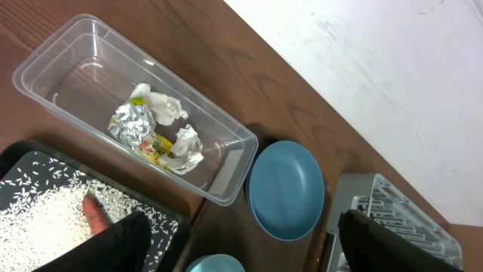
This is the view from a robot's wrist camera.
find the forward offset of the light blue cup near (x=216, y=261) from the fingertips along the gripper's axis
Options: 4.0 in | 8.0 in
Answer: 8.0 in
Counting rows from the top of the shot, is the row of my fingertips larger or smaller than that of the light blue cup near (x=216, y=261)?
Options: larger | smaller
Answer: smaller
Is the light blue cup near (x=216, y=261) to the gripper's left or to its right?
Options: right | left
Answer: left
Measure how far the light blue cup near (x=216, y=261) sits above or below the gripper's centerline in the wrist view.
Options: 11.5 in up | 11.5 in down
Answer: 11.5 in down
